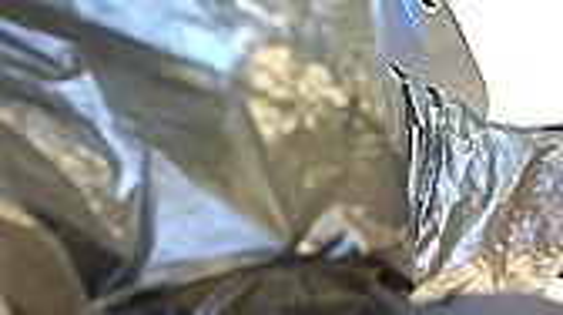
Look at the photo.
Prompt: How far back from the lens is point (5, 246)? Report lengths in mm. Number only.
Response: 97

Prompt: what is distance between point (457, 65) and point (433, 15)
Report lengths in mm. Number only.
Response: 100

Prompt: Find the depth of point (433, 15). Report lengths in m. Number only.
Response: 0.544

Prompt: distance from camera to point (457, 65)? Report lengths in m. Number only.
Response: 0.543

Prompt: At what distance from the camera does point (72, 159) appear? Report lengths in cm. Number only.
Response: 9.3

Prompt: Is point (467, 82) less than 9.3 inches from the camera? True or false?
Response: False

